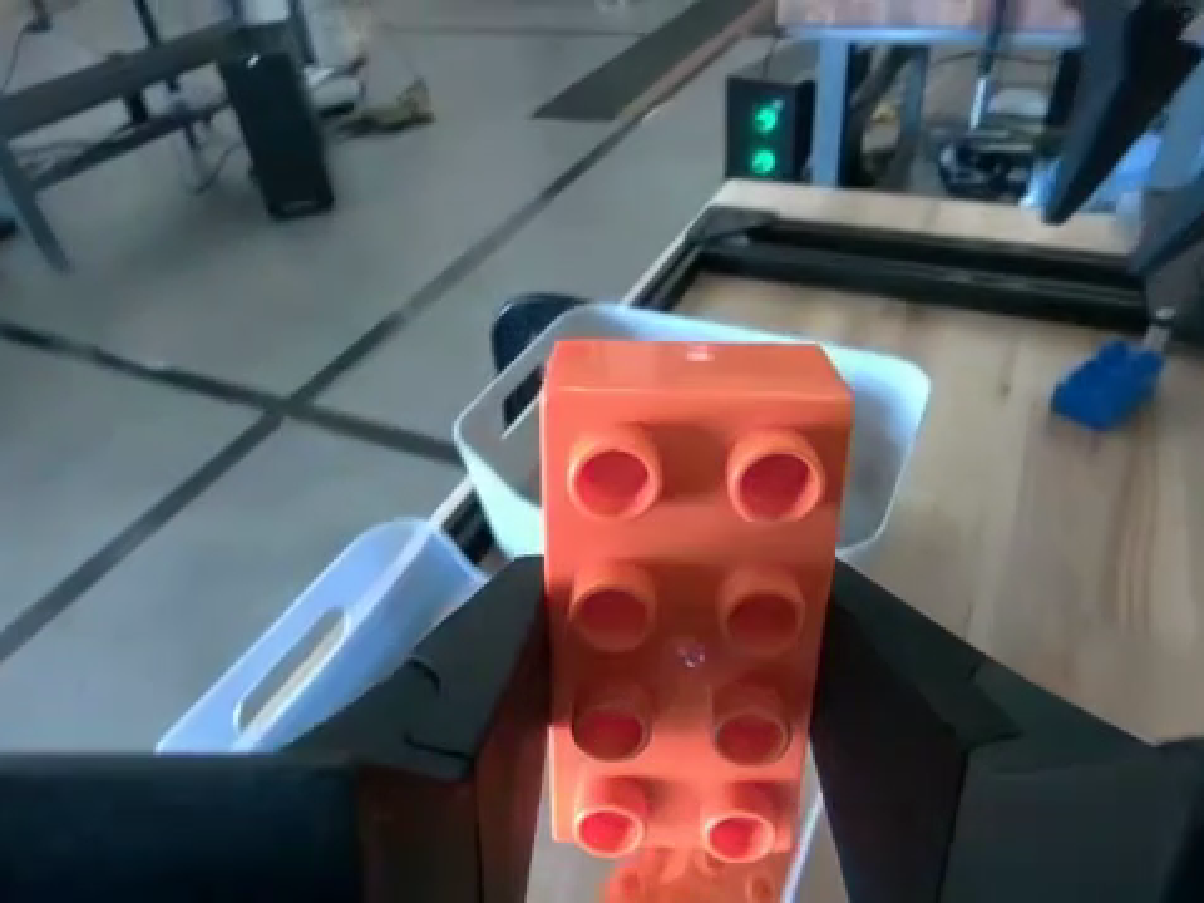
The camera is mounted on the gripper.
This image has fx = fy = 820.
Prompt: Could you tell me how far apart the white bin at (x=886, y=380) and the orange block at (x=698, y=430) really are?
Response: 335 millimetres

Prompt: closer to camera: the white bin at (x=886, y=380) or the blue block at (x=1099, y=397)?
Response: the white bin

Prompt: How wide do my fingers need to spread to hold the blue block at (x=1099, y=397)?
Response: 40 millimetres

